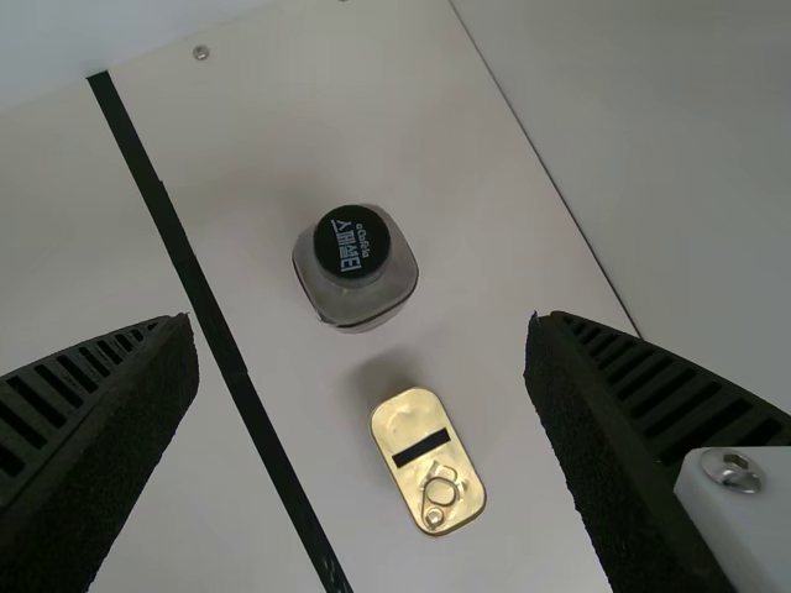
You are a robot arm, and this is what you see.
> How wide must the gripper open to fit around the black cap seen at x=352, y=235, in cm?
3.7
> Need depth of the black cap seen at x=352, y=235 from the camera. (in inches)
9.4
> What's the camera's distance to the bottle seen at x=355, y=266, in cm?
23.7
